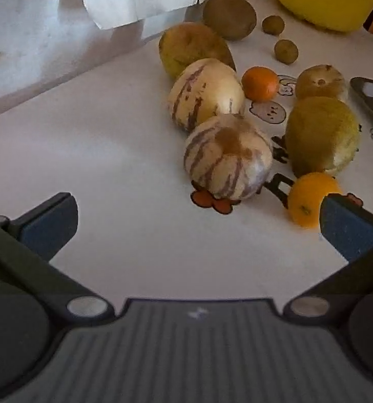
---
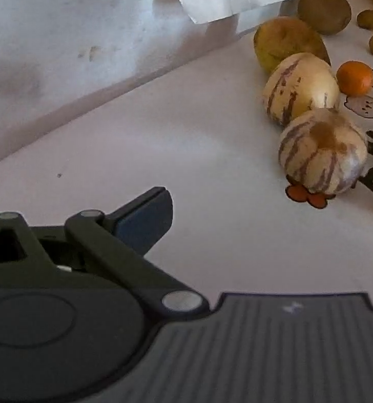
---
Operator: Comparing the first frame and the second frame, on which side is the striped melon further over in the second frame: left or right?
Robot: right
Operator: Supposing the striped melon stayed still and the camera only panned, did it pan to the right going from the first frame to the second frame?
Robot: no
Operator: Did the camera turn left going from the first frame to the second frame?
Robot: yes
